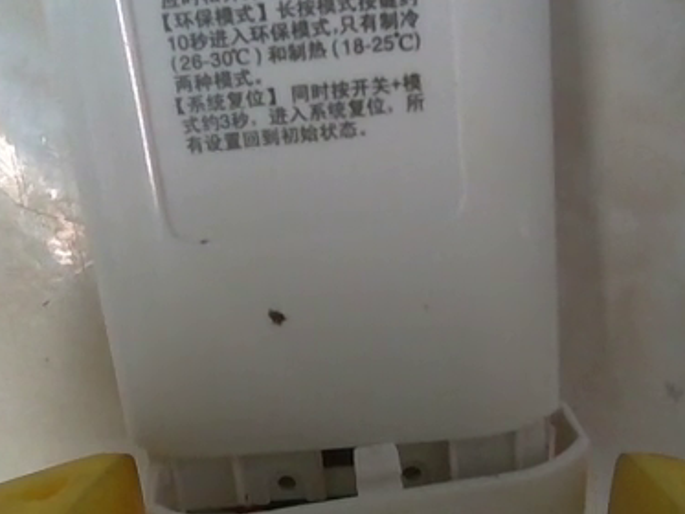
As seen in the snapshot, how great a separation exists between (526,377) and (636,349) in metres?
0.026

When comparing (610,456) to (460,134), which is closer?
(460,134)

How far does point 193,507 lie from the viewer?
0.090 m

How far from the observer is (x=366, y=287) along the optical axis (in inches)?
3.12

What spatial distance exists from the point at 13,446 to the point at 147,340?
41mm

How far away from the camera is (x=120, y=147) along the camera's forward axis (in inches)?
2.95

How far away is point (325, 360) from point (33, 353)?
0.046 meters

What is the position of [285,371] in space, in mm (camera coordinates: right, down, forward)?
(-6, 13, 83)

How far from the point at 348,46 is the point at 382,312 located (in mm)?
29

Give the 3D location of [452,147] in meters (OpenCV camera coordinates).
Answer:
(0.011, -0.011, 0.074)

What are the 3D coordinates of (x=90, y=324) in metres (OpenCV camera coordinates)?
(-0.034, 0.009, 0.101)

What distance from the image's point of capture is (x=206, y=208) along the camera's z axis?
0.077 meters

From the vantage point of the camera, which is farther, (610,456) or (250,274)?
(610,456)

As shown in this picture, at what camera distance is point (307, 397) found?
8.4cm

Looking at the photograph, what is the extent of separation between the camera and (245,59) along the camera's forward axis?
0.072 meters

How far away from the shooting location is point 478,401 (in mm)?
84

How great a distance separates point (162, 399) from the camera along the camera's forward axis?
84 millimetres

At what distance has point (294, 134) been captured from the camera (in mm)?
74

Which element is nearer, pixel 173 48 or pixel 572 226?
pixel 173 48

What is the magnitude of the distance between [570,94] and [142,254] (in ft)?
0.181
